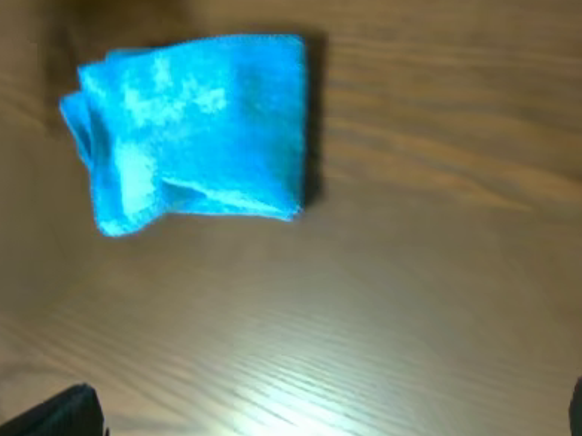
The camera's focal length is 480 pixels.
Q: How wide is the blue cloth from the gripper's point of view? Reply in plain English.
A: Measured across, the blue cloth comes to 5.9 inches.
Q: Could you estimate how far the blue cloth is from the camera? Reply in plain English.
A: The z-distance from the camera to the blue cloth is 11.4 inches.
